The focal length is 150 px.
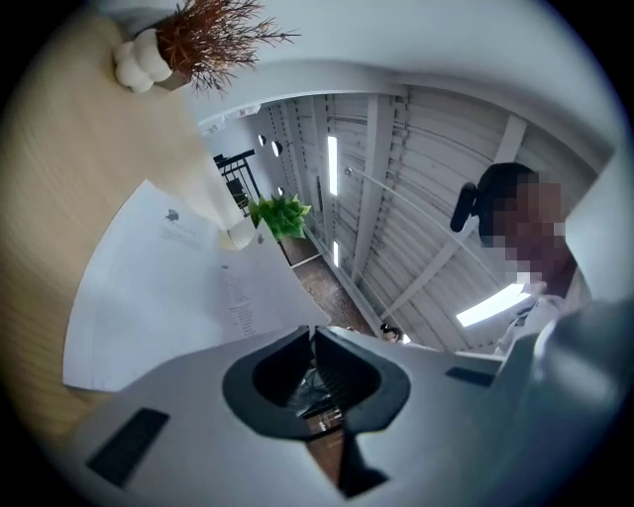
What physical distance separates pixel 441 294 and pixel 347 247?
2.846 metres

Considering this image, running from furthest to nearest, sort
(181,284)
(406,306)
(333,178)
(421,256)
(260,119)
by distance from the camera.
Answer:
(260,119)
(406,306)
(333,178)
(421,256)
(181,284)

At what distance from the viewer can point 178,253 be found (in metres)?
0.152

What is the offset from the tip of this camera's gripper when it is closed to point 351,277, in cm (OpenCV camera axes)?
(110.4, 76.6, 462.7)

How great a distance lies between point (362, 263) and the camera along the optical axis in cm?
422.9

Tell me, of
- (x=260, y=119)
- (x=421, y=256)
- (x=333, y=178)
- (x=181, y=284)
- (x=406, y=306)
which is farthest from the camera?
(x=260, y=119)

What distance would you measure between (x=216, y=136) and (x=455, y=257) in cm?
683.7

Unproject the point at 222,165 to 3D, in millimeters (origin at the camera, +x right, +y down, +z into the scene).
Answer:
(-2575, -2372, 3340)

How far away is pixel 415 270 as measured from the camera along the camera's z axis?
8.641 ft

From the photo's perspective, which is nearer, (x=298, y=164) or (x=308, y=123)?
(x=308, y=123)

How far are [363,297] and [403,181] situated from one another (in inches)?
139.18

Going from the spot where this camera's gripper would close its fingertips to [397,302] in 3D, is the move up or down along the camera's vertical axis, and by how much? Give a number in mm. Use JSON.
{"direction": "down", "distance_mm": 1149}

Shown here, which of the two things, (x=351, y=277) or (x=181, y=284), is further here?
(x=351, y=277)

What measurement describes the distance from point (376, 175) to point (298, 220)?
2.301 m

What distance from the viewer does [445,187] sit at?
150.3cm

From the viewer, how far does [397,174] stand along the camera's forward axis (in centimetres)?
209.3

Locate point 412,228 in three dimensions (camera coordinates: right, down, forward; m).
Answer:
(1.665, -0.425, 2.326)

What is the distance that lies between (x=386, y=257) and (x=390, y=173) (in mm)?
1883

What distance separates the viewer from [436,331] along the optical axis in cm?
253.4

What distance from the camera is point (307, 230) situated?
504.9 cm

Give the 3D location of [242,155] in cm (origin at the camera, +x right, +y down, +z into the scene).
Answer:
(-206.5, -268.2, 346.0)

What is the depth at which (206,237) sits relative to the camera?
0.219 m

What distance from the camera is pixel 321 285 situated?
459.7 centimetres

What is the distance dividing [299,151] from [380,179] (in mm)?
3334

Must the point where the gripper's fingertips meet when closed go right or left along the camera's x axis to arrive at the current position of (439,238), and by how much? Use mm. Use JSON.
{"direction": "right", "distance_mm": 1859}

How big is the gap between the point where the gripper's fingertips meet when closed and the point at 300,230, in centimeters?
46.9

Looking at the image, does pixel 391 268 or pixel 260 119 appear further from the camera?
pixel 260 119
